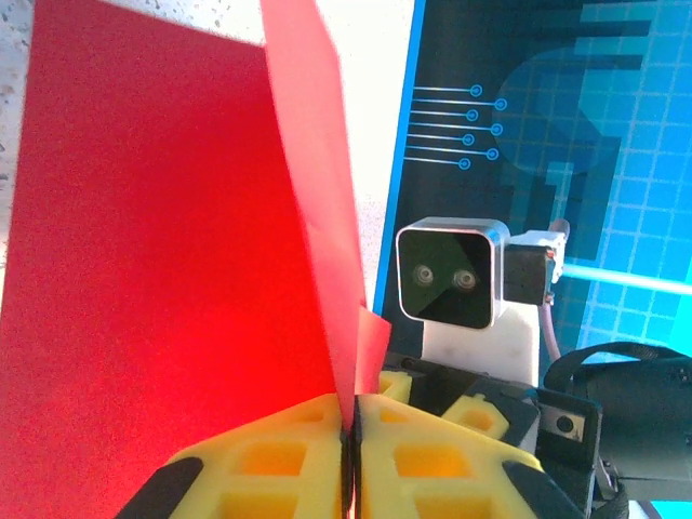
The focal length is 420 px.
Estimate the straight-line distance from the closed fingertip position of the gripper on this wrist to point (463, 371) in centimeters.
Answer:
9.0

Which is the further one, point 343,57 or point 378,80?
point 378,80

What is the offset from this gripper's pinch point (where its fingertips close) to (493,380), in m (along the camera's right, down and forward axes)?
(0.054, 0.011, 0.063)

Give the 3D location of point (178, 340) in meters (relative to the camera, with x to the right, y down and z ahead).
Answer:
(-0.078, 0.038, 0.195)

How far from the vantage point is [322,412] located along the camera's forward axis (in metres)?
0.078

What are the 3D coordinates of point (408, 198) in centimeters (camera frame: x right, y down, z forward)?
(10.2, -10.0, 69.3)

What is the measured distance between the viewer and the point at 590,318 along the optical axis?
0.612 metres

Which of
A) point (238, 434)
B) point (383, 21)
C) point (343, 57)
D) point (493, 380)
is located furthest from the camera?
point (383, 21)

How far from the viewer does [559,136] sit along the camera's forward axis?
1.983ft

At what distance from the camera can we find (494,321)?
0.162 metres

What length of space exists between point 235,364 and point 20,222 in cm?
10.5

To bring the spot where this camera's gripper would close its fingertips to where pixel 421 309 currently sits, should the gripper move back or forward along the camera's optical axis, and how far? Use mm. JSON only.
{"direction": "forward", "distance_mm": 82}

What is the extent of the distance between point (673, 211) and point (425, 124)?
36.6cm

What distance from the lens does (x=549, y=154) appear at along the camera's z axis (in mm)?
611

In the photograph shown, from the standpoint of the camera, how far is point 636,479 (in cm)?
20.6

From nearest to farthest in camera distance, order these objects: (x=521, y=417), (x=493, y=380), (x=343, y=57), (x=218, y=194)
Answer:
1. (x=521, y=417)
2. (x=493, y=380)
3. (x=218, y=194)
4. (x=343, y=57)

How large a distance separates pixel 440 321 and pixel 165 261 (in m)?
0.124

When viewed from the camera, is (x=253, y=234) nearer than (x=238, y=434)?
No

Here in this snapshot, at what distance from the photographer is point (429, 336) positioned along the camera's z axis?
186 mm

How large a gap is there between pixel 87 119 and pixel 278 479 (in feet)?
0.546

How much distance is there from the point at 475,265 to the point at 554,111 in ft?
1.821

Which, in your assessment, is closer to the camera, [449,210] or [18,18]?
[18,18]

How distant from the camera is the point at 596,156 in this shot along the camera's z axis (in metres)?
0.590

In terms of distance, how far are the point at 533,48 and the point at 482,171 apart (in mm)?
186

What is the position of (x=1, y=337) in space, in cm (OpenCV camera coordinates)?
(-12.5, 2.9, 15.1)

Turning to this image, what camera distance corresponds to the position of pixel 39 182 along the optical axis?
15.6 centimetres

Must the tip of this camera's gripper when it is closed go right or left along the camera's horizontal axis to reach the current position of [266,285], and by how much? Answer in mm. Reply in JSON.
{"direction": "left", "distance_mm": 40}
